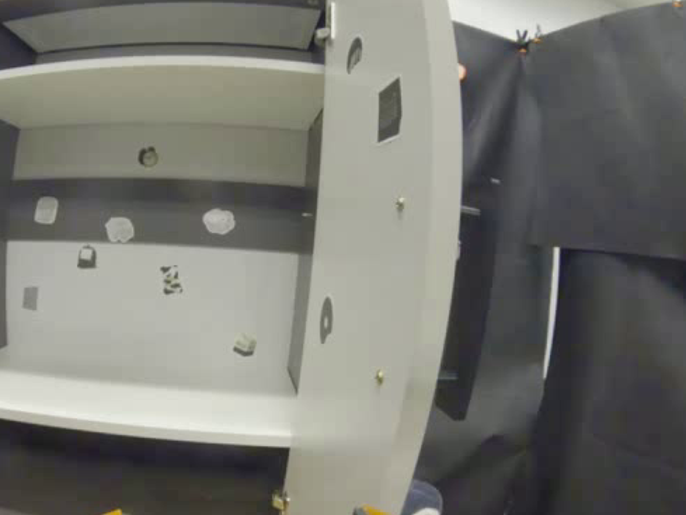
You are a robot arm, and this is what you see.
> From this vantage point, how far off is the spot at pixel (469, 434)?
Around 1.086 metres.
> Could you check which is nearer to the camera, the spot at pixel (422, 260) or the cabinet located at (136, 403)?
Going with the spot at pixel (422, 260).
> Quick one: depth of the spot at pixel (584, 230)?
The spot at pixel (584, 230) sits about 0.939 metres away.
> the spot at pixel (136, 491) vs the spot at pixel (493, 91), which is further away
It would be the spot at pixel (493, 91).
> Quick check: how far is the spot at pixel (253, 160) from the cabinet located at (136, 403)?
approx 0.470 metres
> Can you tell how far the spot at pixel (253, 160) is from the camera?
That's 0.726 metres.
